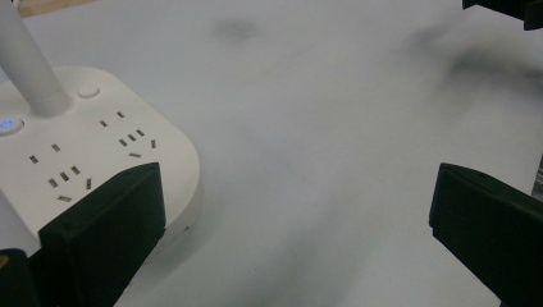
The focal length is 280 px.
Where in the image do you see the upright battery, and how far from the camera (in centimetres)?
The camera can't see the upright battery from here.
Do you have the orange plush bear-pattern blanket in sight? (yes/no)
no
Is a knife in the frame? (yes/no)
no
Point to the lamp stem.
<32, 70>
